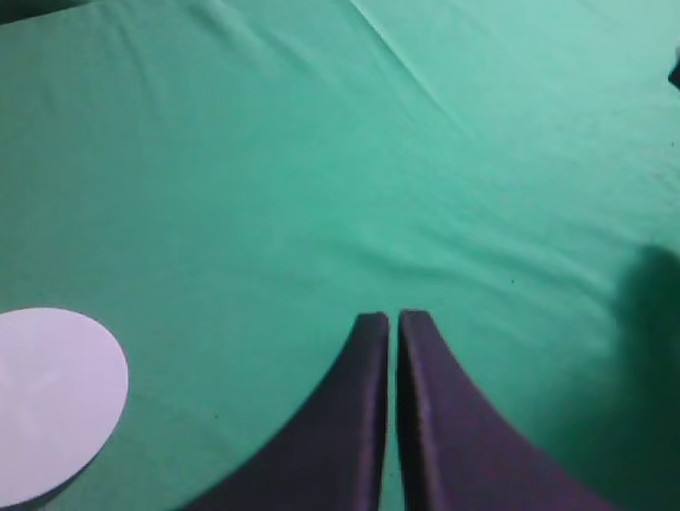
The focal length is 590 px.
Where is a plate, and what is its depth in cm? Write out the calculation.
Location: (54, 398)
Edges: (64, 310), (64, 482)
Span in pixels = 482 - 310 = 172 px
True span ≈ 10.7 cm
Depth = focal length × true span / span in pixels = 590 × 10.7 / 172 = 36.7 cm
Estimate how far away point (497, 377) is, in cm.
36.7
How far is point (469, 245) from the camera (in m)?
0.431
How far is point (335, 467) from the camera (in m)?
0.068
